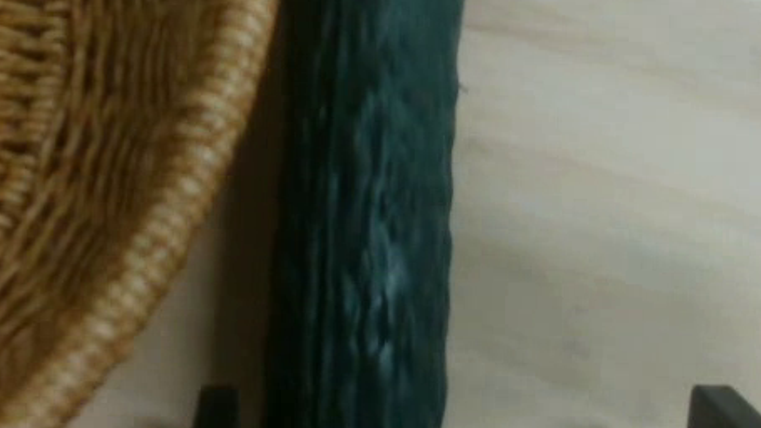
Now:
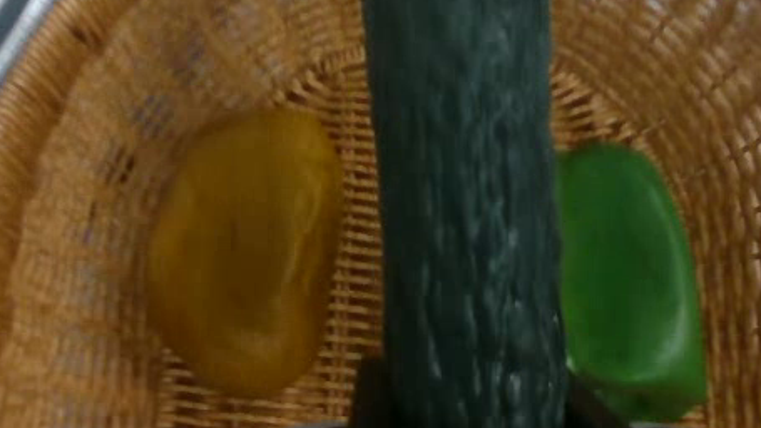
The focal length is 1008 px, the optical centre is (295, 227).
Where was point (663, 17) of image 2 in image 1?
out of view
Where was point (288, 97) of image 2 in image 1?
out of view
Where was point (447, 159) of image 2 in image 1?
moved
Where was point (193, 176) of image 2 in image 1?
out of view
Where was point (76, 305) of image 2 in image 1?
out of view
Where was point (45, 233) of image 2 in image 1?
out of view
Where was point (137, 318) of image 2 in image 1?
out of view
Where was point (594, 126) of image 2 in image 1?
out of view
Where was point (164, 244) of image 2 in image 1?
out of view
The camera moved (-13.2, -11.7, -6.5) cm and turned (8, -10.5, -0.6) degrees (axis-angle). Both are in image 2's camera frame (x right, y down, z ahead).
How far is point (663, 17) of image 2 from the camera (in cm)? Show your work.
Match in image 1: out of view, so can't triangulate
Depth: about 31.9 cm
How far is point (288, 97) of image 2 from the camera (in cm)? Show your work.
Match in image 1: out of view, so can't triangulate
Depth: about 34.6 cm
